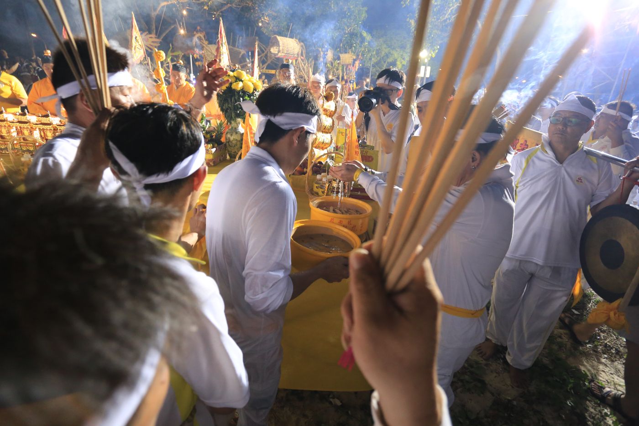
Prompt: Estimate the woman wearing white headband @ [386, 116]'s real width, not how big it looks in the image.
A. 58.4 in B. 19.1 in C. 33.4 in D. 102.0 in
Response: B.

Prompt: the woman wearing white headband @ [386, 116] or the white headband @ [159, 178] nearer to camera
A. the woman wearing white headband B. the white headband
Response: B.

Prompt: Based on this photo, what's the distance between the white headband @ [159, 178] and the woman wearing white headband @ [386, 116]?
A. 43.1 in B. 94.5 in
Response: B.

